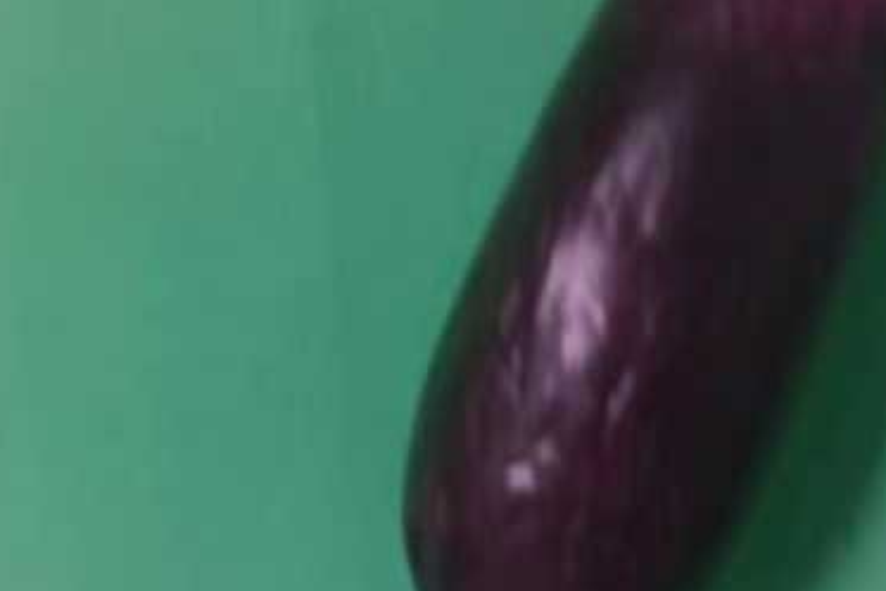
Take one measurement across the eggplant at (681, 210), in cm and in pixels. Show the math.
True size ~ 3.9 cm
Opposite edges: (528, 145), (837, 276)
Size in pixels = sqrt((837 - 528)**2 + (276 - 145)**2) = 336 px
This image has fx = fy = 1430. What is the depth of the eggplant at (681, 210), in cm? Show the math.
Distance from the camera = focal length * true size / size in pixels = 1430 * 3.9 / 336 = 16.6 cm
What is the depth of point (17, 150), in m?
0.214
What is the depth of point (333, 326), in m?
0.205
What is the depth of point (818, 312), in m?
0.170
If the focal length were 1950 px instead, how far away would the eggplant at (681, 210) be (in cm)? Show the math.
Distance from the camera = focal length * true size / size in pixels = 1950 * 3.9 / 336 = 22.6 cm
